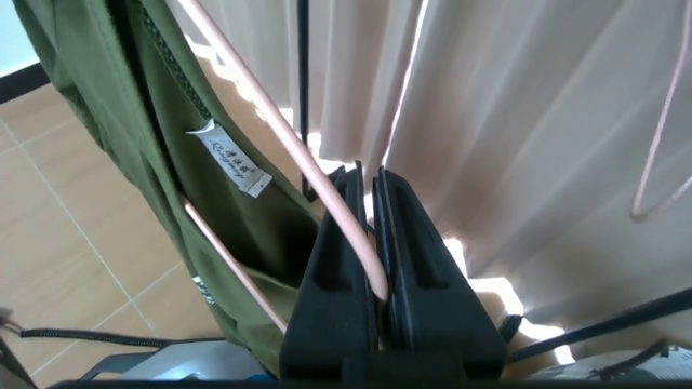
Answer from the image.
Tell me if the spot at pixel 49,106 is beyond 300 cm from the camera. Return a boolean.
False
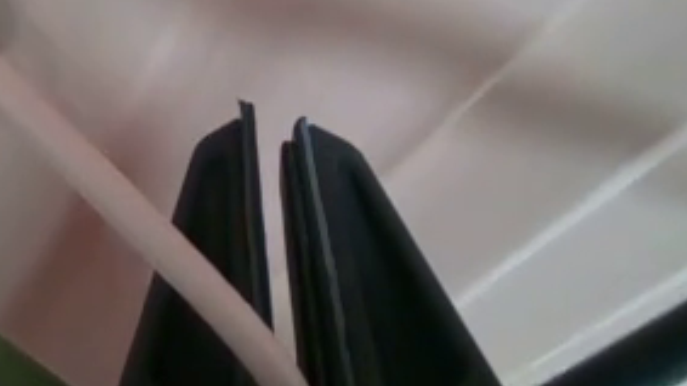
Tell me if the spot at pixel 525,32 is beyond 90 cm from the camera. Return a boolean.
False
